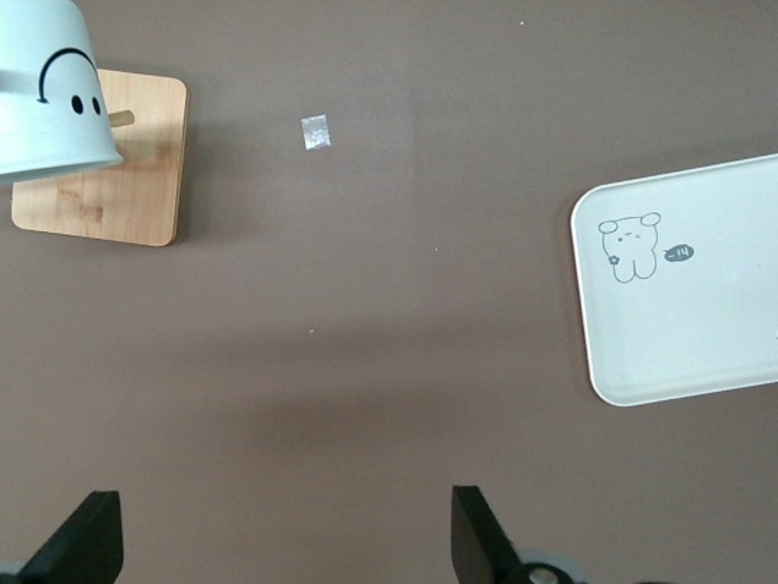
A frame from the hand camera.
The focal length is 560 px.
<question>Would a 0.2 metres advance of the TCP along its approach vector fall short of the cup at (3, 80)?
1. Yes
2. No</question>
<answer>2</answer>
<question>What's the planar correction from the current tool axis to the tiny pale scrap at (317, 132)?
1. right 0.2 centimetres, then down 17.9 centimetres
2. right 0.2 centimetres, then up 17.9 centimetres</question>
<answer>2</answer>
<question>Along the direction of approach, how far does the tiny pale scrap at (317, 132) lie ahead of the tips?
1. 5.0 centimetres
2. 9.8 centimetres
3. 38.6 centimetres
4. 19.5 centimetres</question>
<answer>3</answer>
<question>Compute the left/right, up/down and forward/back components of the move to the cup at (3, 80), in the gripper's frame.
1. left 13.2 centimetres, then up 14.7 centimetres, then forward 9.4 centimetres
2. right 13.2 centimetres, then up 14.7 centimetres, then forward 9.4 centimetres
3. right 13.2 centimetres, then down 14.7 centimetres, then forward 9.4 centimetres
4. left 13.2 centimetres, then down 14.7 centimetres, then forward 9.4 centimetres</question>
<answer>1</answer>
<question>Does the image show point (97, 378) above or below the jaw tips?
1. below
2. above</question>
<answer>2</answer>
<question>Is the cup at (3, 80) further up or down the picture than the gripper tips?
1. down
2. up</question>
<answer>2</answer>
